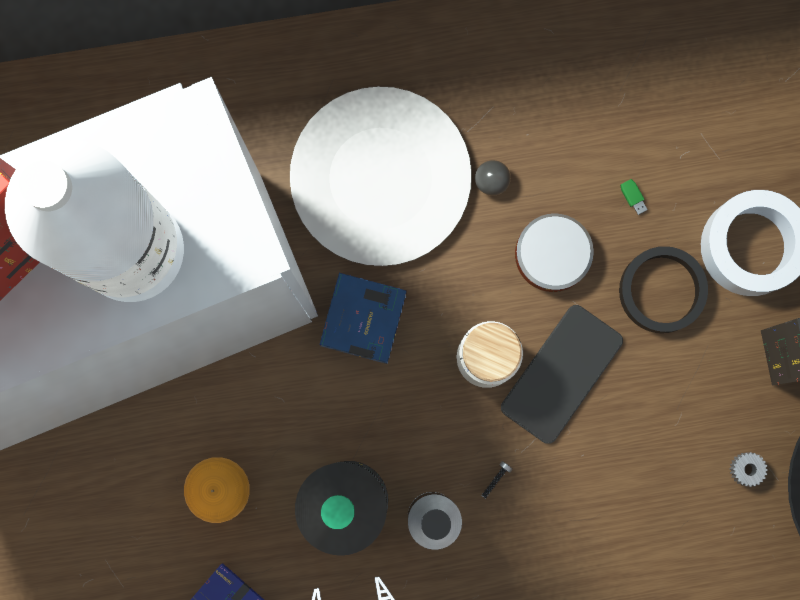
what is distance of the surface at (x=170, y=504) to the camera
1.66 meters
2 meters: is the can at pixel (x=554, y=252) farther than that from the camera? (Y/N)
N
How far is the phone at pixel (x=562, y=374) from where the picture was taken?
1.67 meters
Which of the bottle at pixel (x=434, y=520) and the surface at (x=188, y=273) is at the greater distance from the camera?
the bottle at pixel (x=434, y=520)
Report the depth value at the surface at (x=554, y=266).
1.66 meters
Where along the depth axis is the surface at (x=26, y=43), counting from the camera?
1.66 meters
